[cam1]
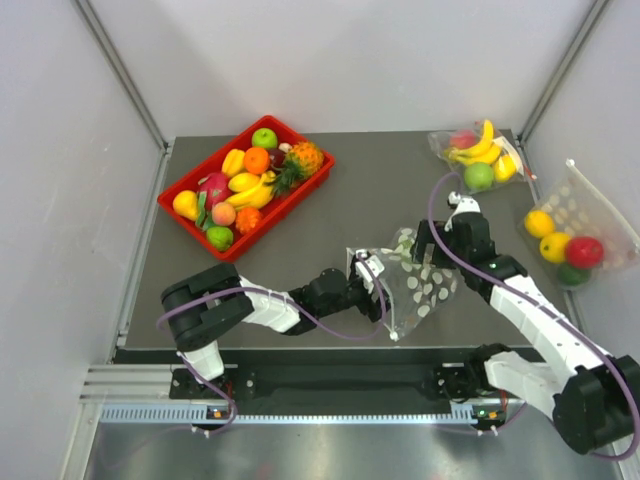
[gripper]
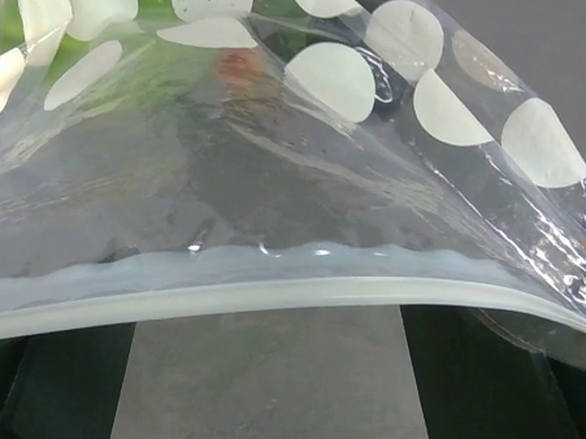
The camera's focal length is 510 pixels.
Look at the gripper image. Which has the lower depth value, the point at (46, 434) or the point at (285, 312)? Between the point at (46, 434) and the point at (285, 312), the one more in the foreground is the point at (46, 434).
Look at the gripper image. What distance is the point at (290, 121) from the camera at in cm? The point at (290, 121) appears at a camera distance of 17.9cm.
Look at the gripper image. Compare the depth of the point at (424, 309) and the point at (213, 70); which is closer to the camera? Of the point at (424, 309) and the point at (213, 70), the lower depth value goes to the point at (424, 309).
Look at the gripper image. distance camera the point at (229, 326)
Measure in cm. Looking through the camera, the point at (229, 326) is about 20.8cm away.
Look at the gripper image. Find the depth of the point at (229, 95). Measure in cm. The distance from the camera to the point at (229, 95) is 18.2cm.
